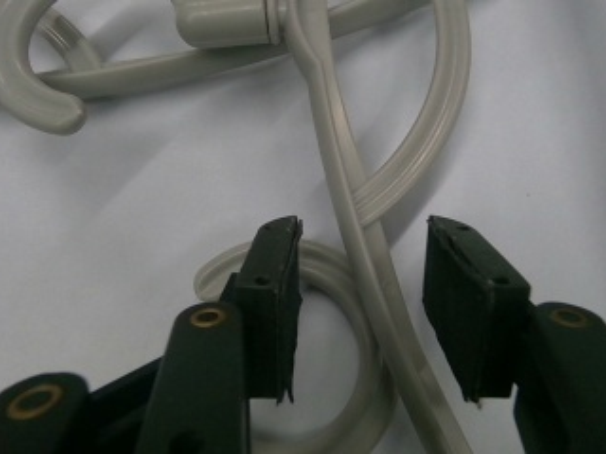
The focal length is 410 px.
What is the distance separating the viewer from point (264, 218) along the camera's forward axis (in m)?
0.125

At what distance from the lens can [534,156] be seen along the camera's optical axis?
0.413ft

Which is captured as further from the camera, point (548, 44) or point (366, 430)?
point (548, 44)

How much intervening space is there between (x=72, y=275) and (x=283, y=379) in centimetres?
8.0

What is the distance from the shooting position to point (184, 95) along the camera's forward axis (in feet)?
0.451

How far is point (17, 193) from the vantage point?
131mm

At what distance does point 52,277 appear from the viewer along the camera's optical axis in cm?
12.3

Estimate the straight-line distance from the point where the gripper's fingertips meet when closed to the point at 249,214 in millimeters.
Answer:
35

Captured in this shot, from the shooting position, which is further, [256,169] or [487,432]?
[256,169]

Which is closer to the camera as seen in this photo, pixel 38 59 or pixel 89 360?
pixel 89 360

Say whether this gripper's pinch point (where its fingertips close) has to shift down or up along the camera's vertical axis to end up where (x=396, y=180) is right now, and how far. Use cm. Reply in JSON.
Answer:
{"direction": "up", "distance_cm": 2.0}

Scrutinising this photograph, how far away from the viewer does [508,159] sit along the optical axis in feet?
0.413

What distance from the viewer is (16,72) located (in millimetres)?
113

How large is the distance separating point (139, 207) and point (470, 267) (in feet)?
0.321

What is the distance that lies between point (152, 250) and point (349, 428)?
2.93 inches

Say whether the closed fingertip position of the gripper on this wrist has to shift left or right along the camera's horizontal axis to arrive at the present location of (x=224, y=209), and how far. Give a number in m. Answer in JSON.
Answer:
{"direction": "left", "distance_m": 0.038}

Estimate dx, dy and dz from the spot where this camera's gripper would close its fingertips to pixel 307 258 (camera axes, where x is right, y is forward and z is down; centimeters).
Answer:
(-1.3, 0.5, 0.1)

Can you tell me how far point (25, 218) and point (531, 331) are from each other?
0.139m

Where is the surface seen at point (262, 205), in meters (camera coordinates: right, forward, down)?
(-0.012, 0.126, -0.007)

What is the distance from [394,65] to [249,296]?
10.2cm

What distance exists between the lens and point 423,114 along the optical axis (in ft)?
0.382

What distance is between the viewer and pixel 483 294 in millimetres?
68

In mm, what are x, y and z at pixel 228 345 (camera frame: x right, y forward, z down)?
(-11, 62, 18)

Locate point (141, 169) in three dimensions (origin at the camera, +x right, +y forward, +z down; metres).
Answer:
(-0.051, 0.131, -0.018)

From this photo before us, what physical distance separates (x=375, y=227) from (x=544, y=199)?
0.185 ft
